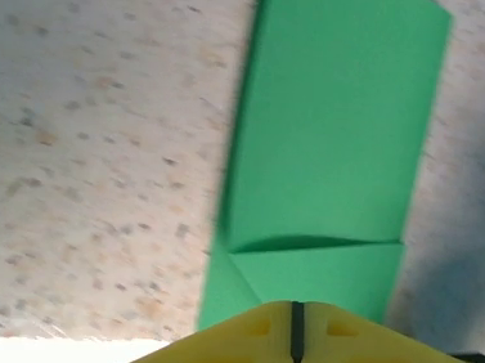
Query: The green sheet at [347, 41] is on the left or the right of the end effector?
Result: right
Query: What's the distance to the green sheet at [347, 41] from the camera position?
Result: 7.1 inches
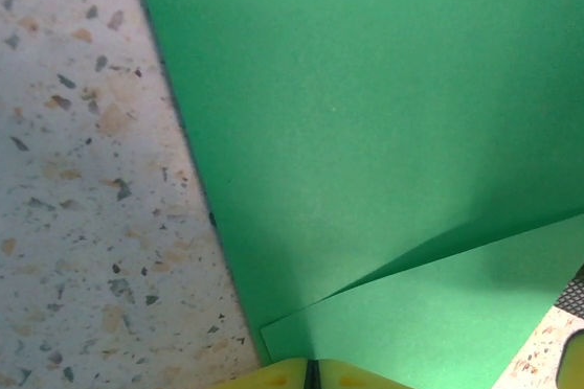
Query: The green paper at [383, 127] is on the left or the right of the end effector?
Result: right
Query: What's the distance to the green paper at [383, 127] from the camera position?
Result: 3.3 inches
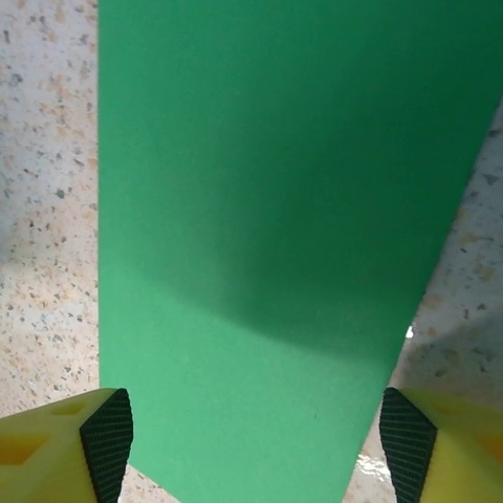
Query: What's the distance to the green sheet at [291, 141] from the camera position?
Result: 3.5 inches
